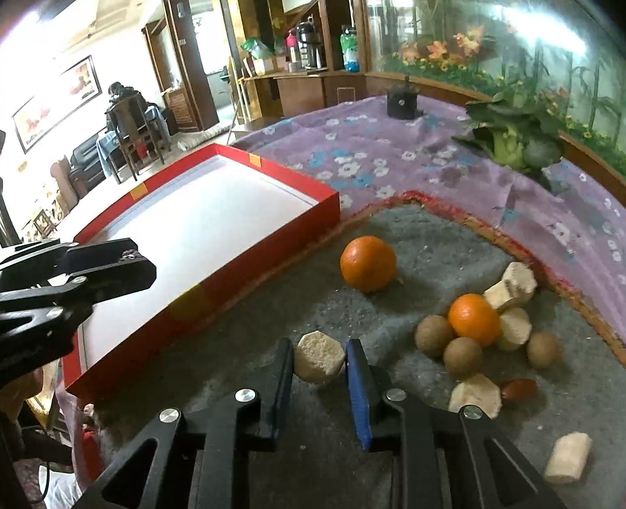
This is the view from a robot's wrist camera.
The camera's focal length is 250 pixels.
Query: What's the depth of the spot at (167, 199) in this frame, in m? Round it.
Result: The camera is 0.29m from the spot at (167, 199).
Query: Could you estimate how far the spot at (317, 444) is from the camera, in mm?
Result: It's about 99mm away.
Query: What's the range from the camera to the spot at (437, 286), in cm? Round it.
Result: Depth: 15cm.
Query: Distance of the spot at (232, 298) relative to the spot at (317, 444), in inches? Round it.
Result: About 4in, straight-line.
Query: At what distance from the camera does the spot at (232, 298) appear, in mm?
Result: About 165mm from the camera.
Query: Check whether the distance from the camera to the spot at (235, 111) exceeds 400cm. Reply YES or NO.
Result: NO
